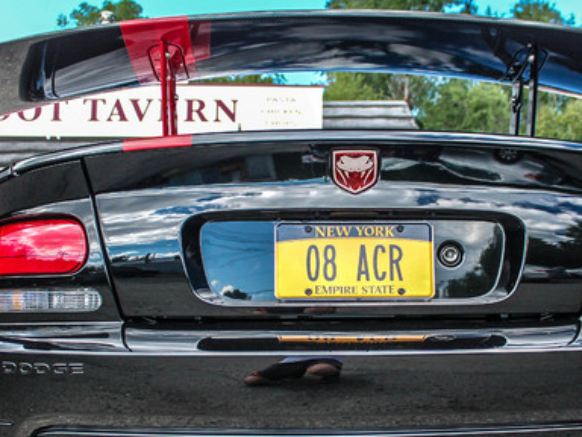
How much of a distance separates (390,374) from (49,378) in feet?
2.45

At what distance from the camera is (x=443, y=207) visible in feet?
4.75

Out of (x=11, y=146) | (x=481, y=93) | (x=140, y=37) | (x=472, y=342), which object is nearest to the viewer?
(x=472, y=342)

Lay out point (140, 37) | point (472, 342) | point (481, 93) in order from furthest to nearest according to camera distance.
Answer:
point (481, 93) > point (140, 37) > point (472, 342)

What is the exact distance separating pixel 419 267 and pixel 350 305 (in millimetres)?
185

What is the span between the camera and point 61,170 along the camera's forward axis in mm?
1545

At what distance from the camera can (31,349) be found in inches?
55.4

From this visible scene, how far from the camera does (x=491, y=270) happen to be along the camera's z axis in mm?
1446

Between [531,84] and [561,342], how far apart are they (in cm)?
130

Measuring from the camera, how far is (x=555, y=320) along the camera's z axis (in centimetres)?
142

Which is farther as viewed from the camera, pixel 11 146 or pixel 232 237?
pixel 11 146

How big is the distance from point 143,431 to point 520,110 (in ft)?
6.23

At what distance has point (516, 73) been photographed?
246 cm

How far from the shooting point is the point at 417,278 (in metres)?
1.42

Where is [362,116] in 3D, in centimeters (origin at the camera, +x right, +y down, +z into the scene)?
(127, -178, 1093)

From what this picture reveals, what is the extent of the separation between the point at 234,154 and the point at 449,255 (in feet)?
1.85

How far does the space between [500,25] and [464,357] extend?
1.07m

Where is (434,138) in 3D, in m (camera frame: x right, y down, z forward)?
(0.35, -0.19, 1.49)

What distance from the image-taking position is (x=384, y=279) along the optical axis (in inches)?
55.9

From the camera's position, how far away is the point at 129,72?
2487 mm

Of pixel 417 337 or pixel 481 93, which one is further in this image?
pixel 481 93

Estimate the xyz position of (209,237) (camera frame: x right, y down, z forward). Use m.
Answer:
(-0.19, 0.05, 1.48)

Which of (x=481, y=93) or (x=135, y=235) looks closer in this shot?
(x=135, y=235)
